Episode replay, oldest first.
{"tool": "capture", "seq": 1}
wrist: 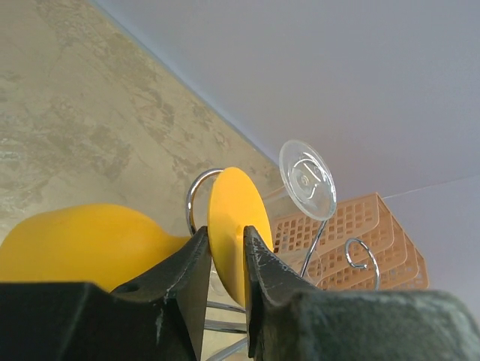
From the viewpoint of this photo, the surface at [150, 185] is 52.4 centimeters away.
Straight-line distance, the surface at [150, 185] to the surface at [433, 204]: 81.1 centimeters.
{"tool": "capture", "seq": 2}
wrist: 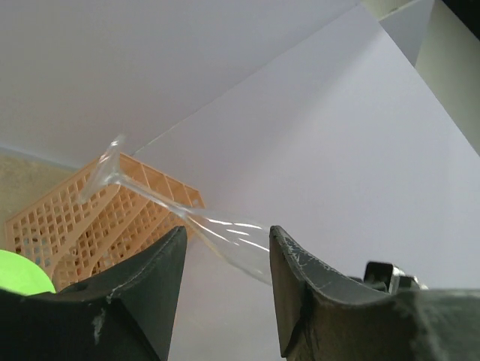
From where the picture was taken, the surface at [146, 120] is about 81.8 centimeters away.
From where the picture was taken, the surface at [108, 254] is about 65.1 centimeters away.
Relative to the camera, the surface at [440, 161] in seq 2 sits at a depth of 68.9 centimeters.
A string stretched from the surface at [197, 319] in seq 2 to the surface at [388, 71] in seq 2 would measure 81.1 centimeters.
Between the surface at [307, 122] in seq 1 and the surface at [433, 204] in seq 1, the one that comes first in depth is the surface at [307, 122] in seq 1.
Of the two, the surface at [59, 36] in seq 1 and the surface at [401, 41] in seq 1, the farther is the surface at [401, 41] in seq 1.
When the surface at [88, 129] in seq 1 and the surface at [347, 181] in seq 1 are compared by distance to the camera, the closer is the surface at [88, 129] in seq 1.
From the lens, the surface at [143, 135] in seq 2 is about 87.0 centimeters away.
